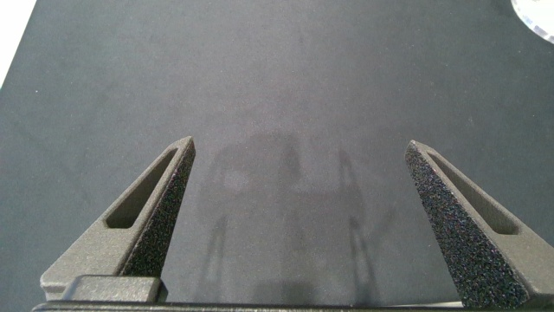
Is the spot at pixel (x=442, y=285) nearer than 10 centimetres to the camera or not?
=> no
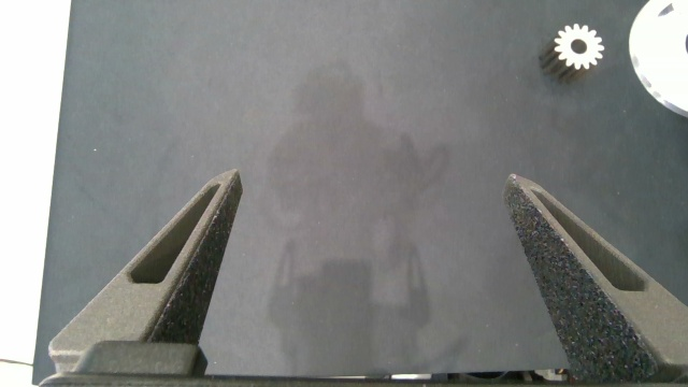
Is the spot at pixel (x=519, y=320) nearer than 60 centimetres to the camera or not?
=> yes
